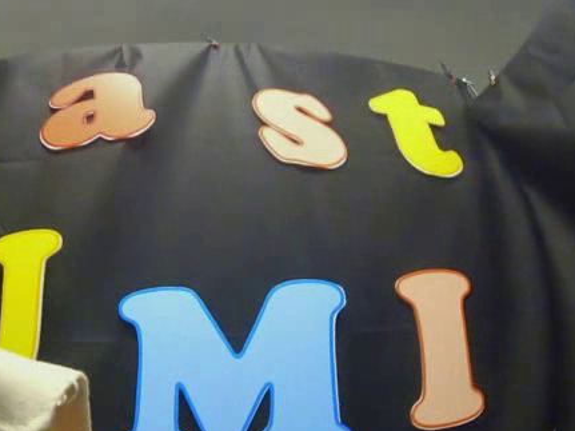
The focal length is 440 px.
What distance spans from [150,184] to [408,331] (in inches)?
20.07

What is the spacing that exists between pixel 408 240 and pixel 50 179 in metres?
0.651

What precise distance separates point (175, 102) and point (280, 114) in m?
0.213

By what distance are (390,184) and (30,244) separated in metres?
0.667

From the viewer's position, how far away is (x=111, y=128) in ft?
2.506

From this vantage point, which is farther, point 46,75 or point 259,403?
point 46,75

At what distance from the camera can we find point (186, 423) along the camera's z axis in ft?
1.661

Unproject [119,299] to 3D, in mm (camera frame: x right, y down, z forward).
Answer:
(-246, 140, 579)

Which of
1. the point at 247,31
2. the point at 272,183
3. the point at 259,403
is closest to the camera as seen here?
the point at 259,403

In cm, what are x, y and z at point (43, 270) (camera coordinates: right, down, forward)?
(-37.7, 9.0, 57.8)

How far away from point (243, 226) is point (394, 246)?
27.0 centimetres

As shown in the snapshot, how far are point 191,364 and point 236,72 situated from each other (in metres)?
0.712

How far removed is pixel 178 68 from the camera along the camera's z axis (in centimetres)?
90.8

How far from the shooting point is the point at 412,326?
674 mm

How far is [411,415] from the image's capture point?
599 millimetres

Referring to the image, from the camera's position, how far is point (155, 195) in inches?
27.37

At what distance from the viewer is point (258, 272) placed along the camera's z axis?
0.655 m

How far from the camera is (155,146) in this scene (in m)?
0.759

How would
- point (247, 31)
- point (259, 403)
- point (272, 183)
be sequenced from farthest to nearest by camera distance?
point (247, 31) > point (272, 183) > point (259, 403)

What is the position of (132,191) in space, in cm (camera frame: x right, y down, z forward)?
(-25.7, -4.9, 69.2)

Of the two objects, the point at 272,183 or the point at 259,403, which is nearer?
the point at 259,403

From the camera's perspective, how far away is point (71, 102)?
2.602 feet
